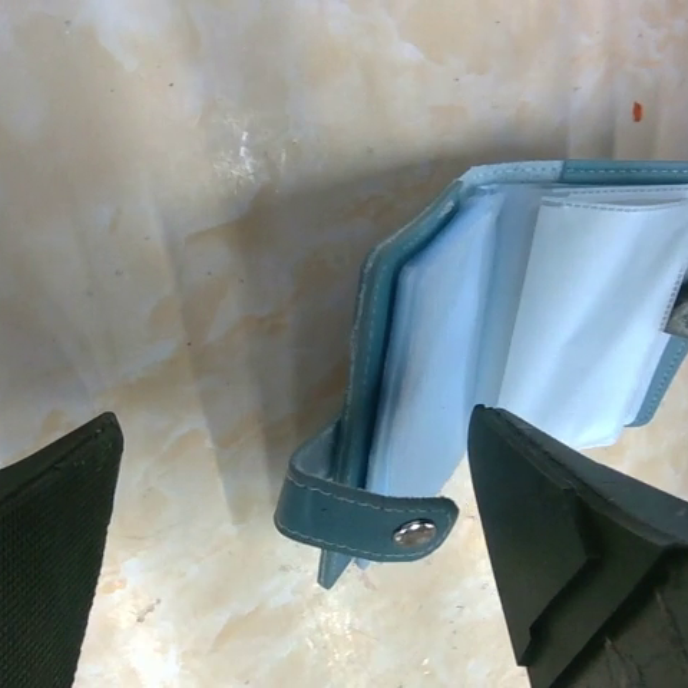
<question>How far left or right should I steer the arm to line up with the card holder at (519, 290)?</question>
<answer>right: 6.4 centimetres</answer>
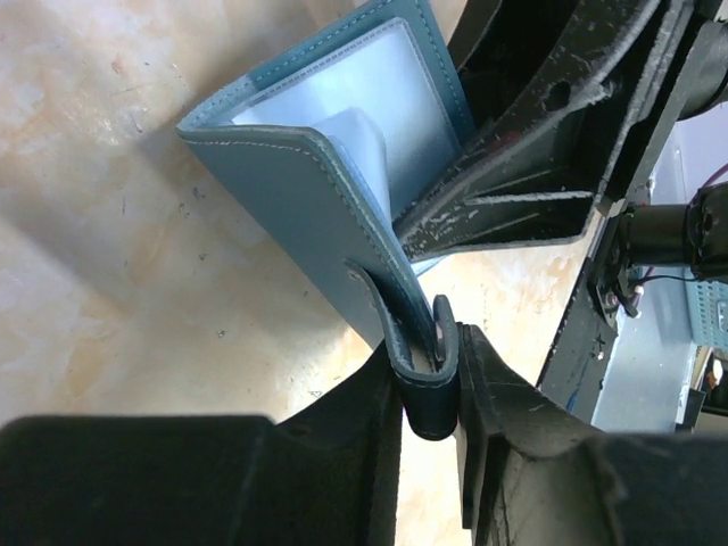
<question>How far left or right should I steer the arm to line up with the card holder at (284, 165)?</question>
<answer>left: 3.6 centimetres</answer>
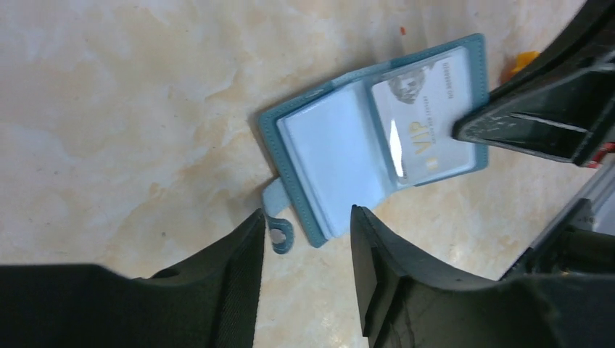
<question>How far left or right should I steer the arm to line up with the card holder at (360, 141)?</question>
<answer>right: 3.3 centimetres</answer>
